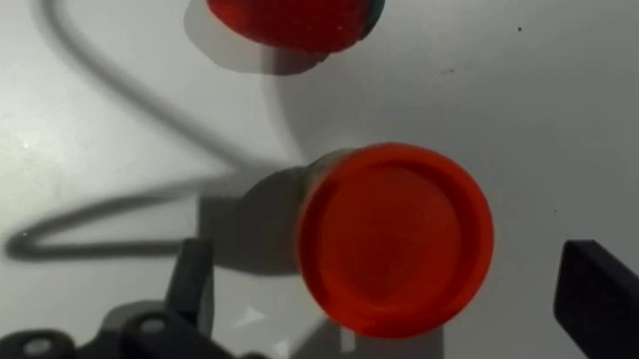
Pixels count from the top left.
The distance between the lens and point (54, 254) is 20.5 cm.
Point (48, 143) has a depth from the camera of 19.9 cm.
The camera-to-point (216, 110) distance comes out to 20.6 cm.
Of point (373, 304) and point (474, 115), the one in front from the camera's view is point (373, 304).
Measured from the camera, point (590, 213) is 23.3 cm away.
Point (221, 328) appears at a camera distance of 21.8 cm.
